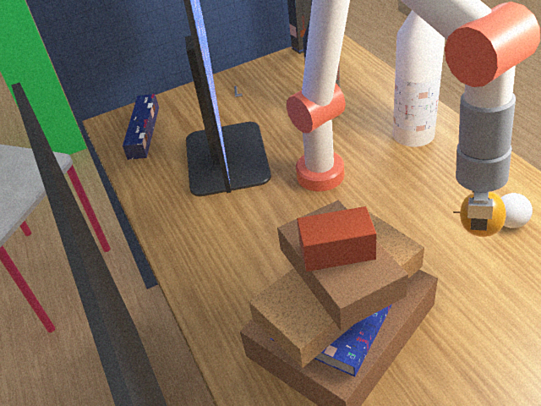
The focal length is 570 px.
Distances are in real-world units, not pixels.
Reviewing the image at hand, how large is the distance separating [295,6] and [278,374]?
0.96 meters

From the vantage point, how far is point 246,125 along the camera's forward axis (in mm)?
1309

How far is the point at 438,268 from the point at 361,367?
0.897ft

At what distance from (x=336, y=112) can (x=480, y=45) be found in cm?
41.3

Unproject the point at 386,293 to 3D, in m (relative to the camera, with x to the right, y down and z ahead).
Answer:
(0.149, 0.115, 0.735)

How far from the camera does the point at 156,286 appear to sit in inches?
81.99

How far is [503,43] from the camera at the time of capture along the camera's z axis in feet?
2.10

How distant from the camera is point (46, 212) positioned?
8.026ft

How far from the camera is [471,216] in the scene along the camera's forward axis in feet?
2.59

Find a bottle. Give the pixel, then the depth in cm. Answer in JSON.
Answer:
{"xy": [417, 81], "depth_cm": 109.7}

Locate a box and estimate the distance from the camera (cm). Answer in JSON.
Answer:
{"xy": [336, 238], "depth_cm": 72.0}

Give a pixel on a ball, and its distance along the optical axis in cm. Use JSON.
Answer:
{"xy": [516, 210], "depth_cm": 97.1}

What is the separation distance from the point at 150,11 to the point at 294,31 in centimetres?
37.8

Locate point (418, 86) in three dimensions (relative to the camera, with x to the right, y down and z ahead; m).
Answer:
(0.286, -0.224, 1.104)

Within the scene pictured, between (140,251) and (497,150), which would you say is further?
(140,251)

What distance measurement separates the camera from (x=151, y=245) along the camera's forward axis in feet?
3.54

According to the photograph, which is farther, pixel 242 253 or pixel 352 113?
pixel 352 113

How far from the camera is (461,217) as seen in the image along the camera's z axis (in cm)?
84.1

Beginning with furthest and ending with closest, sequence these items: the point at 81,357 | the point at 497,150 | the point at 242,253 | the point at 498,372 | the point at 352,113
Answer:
the point at 81,357 > the point at 352,113 > the point at 242,253 > the point at 498,372 > the point at 497,150

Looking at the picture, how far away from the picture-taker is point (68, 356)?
6.252 ft
